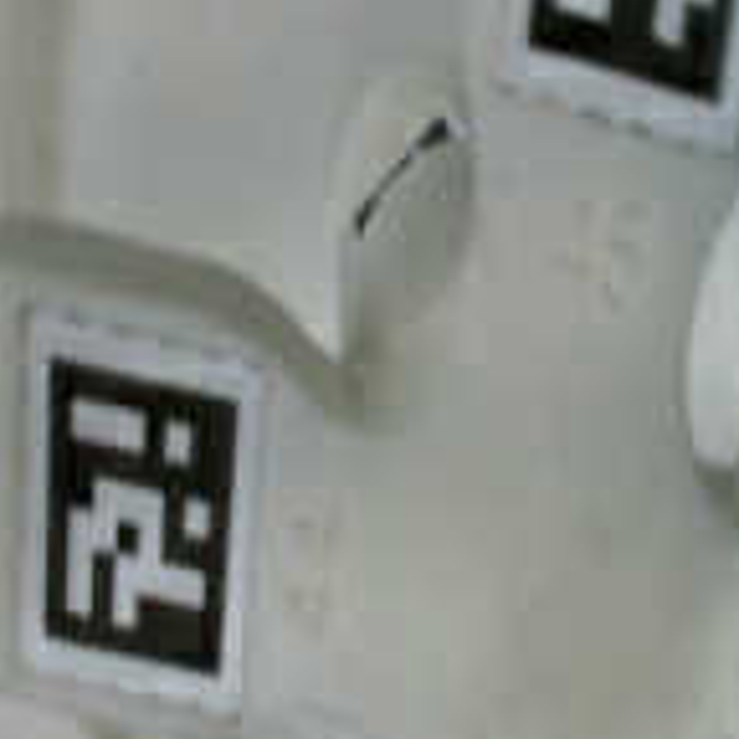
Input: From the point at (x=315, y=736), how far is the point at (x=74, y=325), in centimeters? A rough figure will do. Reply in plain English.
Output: I'd say 15 centimetres.
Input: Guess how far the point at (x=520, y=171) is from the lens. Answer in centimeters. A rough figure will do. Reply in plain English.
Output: About 8 centimetres from the camera.
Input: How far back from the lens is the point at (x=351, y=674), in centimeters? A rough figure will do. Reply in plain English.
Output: 9 centimetres, roughly.
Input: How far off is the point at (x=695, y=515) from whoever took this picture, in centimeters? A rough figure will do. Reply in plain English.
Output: Depth: 9 centimetres.
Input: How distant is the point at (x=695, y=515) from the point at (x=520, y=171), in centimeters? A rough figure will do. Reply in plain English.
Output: Around 3 centimetres, point to point.
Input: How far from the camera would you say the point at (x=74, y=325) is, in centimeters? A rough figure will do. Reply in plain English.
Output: It's 8 centimetres away.
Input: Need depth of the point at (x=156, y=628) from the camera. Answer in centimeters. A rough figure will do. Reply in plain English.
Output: It's roughly 9 centimetres from the lens.
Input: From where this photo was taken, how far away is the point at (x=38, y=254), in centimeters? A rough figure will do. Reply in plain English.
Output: 8 centimetres.
